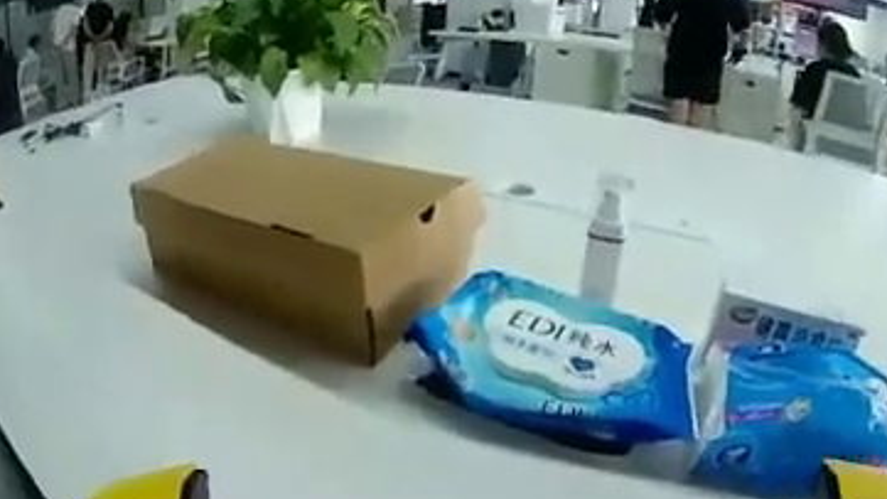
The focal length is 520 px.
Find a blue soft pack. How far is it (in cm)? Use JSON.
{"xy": [551, 362], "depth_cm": 31.5}
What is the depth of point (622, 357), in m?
0.323
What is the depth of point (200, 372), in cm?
32.0
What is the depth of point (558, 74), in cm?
317.6
